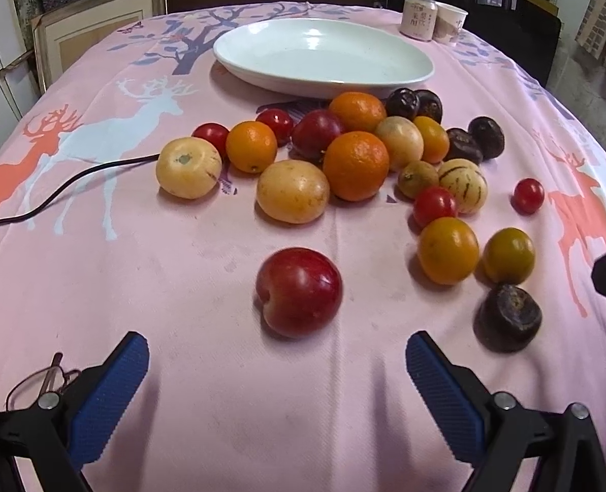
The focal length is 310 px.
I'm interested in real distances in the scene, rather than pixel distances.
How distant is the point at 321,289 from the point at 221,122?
19.4 cm

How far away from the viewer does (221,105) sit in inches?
10.72

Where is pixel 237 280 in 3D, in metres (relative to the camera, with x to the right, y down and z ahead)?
(-0.035, 0.019, 0.166)

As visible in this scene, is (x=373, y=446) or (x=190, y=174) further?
(x=190, y=174)

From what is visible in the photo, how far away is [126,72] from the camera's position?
0.313 m

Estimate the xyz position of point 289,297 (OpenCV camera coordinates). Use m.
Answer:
(-0.005, 0.021, 0.128)

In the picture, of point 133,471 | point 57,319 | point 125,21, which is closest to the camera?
point 133,471

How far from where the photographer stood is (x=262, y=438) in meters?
0.118

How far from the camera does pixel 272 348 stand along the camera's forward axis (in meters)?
0.145

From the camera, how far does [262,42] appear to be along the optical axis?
352mm

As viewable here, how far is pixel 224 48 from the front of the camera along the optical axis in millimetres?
301

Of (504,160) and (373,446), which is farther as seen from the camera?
(504,160)

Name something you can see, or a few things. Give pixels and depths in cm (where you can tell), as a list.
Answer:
- dark purple fruit [508,317]: 14.0 cm
- black cable [43,205]
- drink can [419,17]: 43.6 cm
- empty white oval plate [321,56]: 34.5 cm
- paper cup [449,23]: 44.3 cm
- lone red tomato [528,196]: 20.6 cm

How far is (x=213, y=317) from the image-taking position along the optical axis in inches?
5.96

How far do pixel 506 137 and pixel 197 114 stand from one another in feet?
1.077

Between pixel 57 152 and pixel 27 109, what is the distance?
4.362 feet

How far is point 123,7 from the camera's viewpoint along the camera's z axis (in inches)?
31.46
